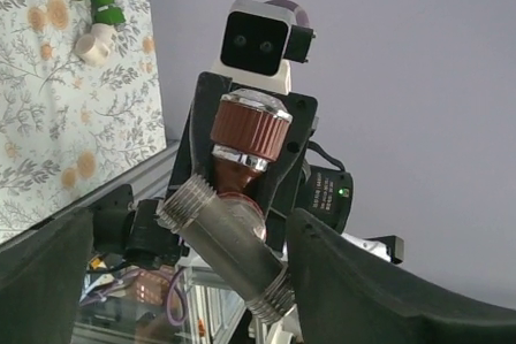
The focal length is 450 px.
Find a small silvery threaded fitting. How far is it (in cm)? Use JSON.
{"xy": [229, 244], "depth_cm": 13.8}
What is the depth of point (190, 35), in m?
0.816
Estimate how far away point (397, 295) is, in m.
0.076
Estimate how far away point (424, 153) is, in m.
0.729
